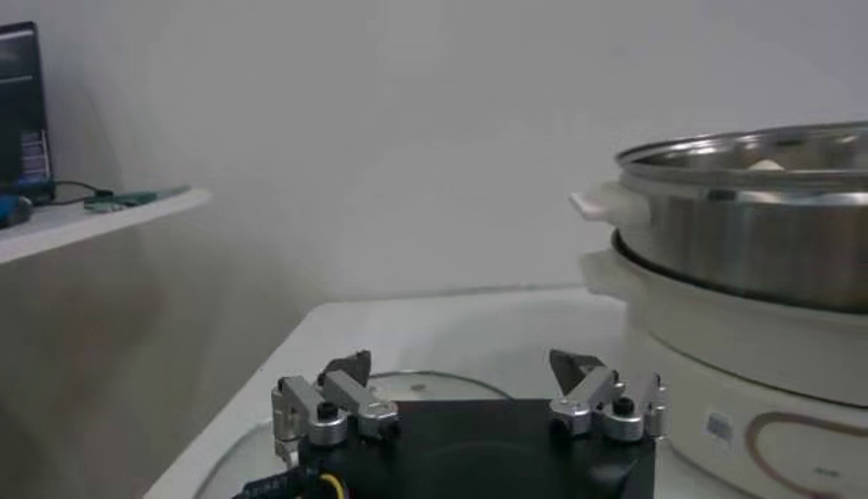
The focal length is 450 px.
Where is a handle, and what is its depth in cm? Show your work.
Pixel: (613, 205)
Opposite edges: (573, 204), (647, 204)
Apparent size = 647 − 573 = 74 px
Actual size ≈ 5.5 cm
Depth = focal length × actual size ÷ apparent size = 450 × 5.5 ÷ 74 = 33.4 cm
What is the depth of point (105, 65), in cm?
69.4
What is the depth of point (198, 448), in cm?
41.4
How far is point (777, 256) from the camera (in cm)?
24.1
